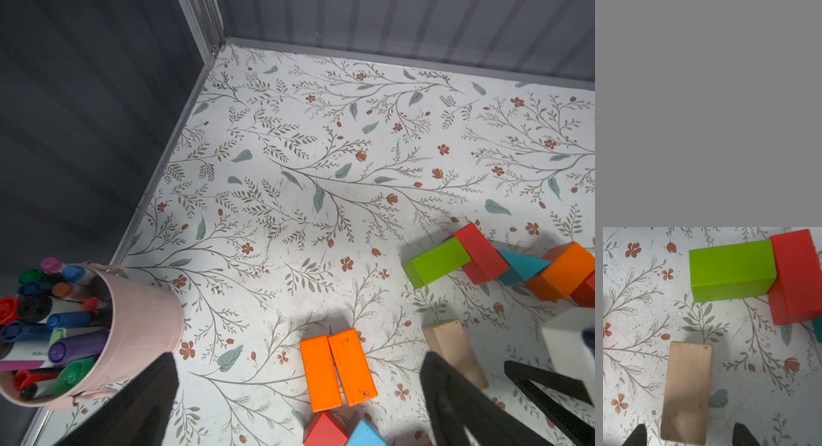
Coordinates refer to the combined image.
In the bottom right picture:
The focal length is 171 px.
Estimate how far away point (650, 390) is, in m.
0.141
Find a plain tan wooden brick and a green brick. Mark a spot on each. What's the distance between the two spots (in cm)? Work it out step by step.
Plain tan wooden brick: at (687, 391), depth ≈ 11.1 cm
Green brick: at (732, 270), depth ≈ 12.2 cm
Difference across the image ≈ 8.3 cm
Depth difference = 12.2 - 11.1 = 1.1 cm
Total distance = √(difference across the image² + depth difference²) = √(8.3² + 1.1²) = 8.4 cm
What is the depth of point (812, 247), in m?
0.119
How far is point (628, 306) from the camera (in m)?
0.158
